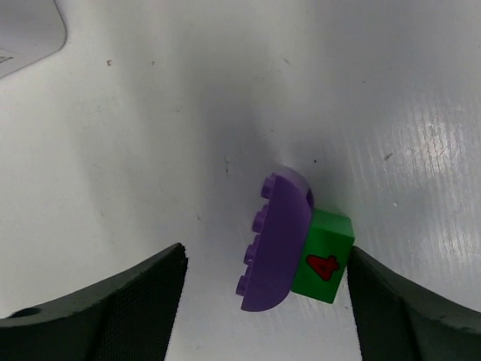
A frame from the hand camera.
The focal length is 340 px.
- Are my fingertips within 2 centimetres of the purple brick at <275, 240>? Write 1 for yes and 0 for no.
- 1
